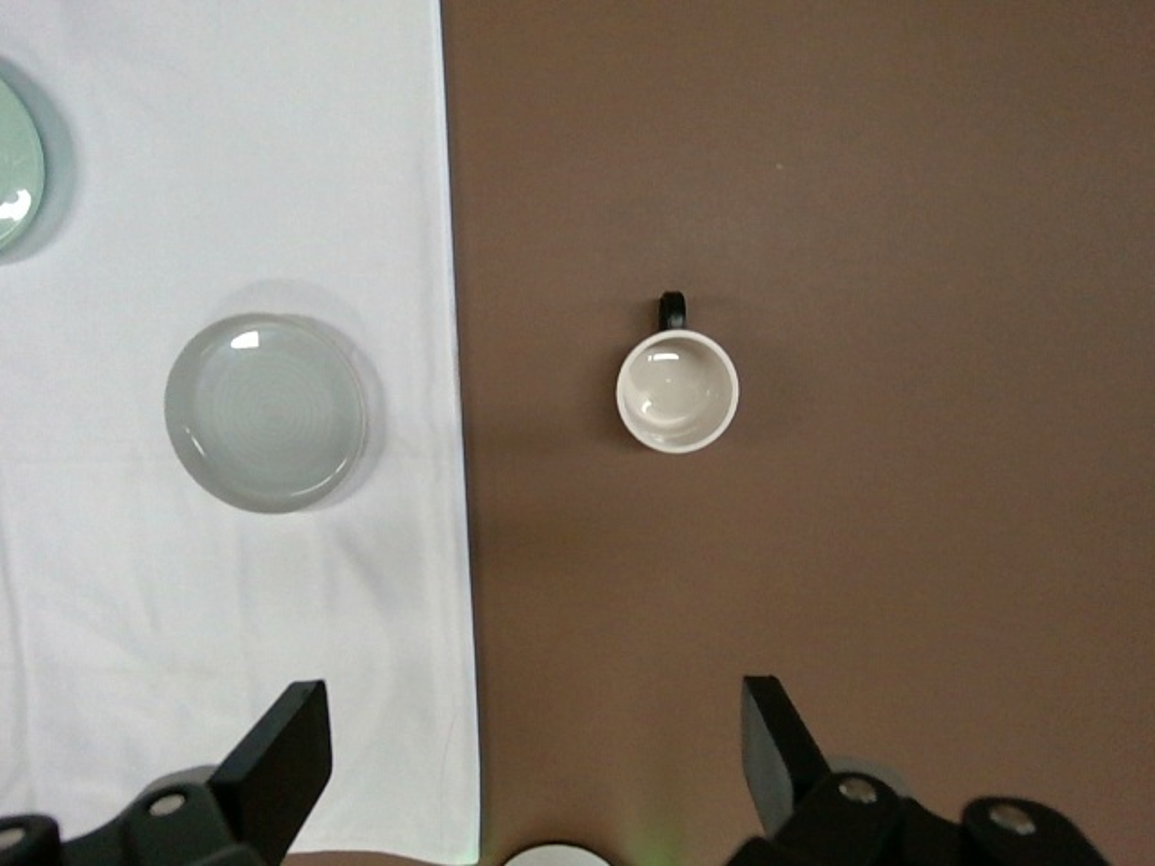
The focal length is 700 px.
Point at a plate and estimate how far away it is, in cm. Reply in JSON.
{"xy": [266, 424], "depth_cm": 63.6}
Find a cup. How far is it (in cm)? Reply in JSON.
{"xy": [679, 377], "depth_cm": 61.8}
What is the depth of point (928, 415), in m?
0.620
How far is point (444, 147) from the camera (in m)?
0.600
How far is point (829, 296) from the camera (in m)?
0.608
